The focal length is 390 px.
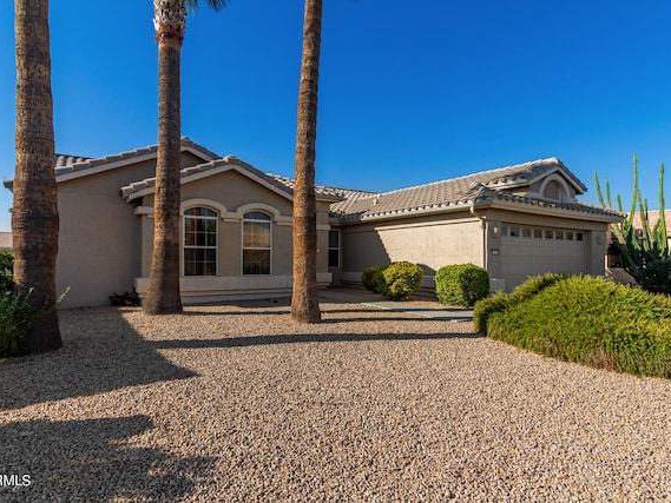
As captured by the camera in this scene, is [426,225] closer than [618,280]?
Yes

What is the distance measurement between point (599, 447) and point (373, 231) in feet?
46.0

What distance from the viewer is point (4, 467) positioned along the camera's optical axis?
309cm

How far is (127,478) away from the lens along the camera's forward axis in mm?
2988

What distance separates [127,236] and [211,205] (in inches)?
109

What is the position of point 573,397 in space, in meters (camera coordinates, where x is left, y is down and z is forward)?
(-3.00, 1.84, 5.03)

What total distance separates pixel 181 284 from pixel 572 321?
10.2 metres

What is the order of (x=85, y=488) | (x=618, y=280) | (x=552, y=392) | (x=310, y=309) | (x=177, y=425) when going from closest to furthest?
1. (x=85, y=488)
2. (x=177, y=425)
3. (x=552, y=392)
4. (x=310, y=309)
5. (x=618, y=280)

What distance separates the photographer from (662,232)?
1785 centimetres

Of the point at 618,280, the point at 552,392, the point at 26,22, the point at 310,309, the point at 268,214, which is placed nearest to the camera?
the point at 552,392

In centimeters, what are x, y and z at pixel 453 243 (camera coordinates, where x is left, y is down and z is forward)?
(-422, -30, 1420)

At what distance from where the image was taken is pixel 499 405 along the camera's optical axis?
4666mm

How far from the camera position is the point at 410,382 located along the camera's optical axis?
17.7 ft

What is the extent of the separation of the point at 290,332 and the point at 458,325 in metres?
4.03

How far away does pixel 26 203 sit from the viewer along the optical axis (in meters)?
6.31

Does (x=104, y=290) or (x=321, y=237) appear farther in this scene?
(x=321, y=237)

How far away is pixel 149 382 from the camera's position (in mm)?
5101

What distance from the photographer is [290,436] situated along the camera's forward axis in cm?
373

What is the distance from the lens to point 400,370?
5.92m

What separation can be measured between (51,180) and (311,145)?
5.13m

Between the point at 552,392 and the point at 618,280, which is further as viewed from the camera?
the point at 618,280

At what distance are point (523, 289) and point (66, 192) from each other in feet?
40.8

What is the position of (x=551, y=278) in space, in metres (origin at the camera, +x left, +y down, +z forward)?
(-4.48, 0.56, 8.29)
